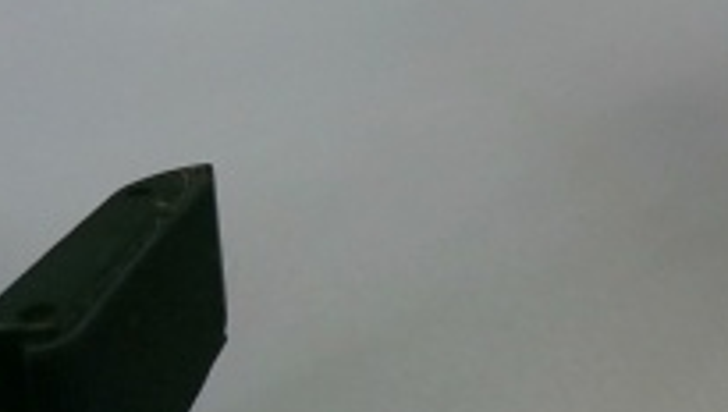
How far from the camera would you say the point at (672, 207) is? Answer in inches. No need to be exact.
In this image, the depth of the point at (672, 207) is roughly 13 inches.
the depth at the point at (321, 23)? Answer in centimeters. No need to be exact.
In camera coordinates, the point at (321, 23) has a depth of 39 centimeters.
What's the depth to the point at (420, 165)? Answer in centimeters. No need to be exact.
In camera coordinates, the point at (420, 165) has a depth of 33 centimeters.
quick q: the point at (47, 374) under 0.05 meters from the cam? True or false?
false
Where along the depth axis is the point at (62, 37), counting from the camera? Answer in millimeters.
The point at (62, 37) lies at roughly 353 millimeters from the camera.
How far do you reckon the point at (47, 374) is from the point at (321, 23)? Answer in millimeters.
Going straight from the point at (47, 374) to the point at (321, 23) covers 336 millimeters.
